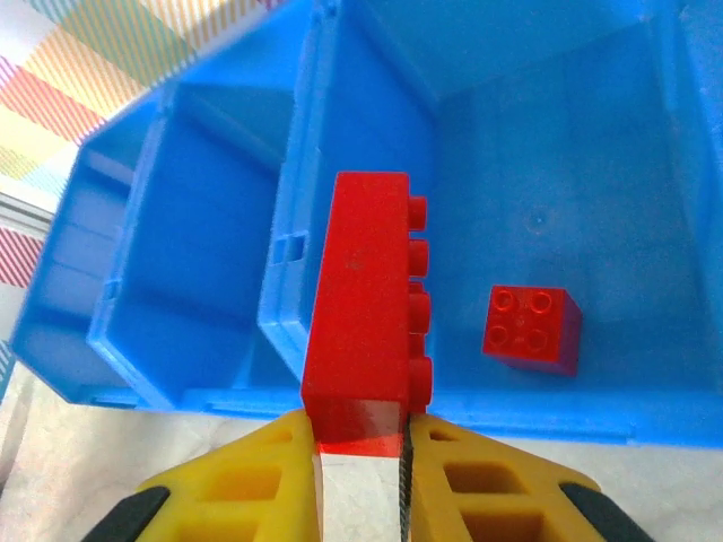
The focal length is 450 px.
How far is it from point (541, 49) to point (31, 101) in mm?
531

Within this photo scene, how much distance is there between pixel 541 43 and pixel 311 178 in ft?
0.59

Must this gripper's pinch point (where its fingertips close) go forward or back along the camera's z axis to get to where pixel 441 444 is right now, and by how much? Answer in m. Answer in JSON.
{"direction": "back", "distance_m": 0.018}

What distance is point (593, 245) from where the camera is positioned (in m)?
0.22

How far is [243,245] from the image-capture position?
1.125ft

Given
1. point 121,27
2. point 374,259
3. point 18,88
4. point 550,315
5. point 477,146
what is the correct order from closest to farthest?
point 374,259
point 550,315
point 477,146
point 121,27
point 18,88

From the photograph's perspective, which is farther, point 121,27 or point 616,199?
point 121,27

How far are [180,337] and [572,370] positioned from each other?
231 millimetres

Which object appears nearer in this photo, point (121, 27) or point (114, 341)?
point (114, 341)

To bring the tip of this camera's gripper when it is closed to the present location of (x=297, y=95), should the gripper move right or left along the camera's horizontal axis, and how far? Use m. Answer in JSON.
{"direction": "left", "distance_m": 0.030}

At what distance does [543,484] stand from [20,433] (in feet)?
2.22

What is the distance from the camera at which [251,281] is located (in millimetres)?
343

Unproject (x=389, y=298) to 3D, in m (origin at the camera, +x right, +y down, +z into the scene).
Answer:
(0.007, 0.005, 0.091)

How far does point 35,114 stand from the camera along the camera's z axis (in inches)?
20.30

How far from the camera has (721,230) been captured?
0.459 feet

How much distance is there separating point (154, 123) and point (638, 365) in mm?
328

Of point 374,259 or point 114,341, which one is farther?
point 114,341

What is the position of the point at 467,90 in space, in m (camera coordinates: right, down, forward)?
(0.075, -0.123, 0.299)

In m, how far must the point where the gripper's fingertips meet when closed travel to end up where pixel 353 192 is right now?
0.06

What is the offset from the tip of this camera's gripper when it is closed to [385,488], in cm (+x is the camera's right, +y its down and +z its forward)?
(1.5, 8.5, 15.2)

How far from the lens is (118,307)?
10.36 inches

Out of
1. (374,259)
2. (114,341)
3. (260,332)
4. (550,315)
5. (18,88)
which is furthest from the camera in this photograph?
(18,88)

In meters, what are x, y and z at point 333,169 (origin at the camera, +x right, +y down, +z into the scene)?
(-0.010, -0.047, 0.202)

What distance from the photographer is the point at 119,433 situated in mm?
418

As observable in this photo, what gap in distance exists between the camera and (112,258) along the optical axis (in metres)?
0.28

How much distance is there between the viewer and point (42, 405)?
21.06 inches

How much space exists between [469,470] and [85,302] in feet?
1.34
